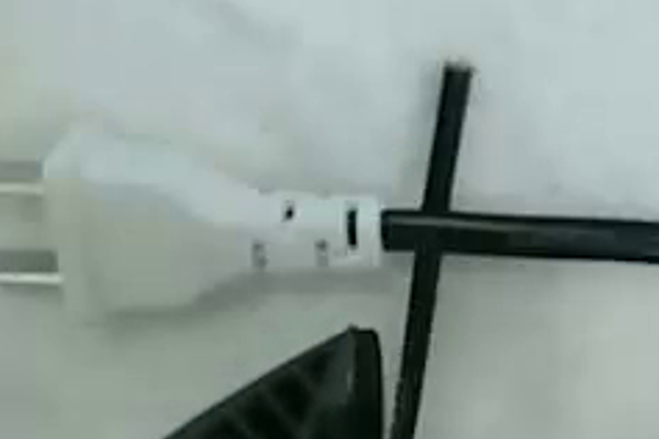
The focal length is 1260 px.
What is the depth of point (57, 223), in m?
0.16
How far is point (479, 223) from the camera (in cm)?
15.0
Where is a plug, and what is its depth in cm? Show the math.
Location: (148, 229)
Edges: (159, 146), (179, 306)
Span in the image = √((179 - 159)² + (306 - 146)²) = 161 px
Real span ≈ 2.1 cm
Depth = focal length · real span / span in the image = 1260 · 2.1 / 161 = 16.4 cm
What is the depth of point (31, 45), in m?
0.15
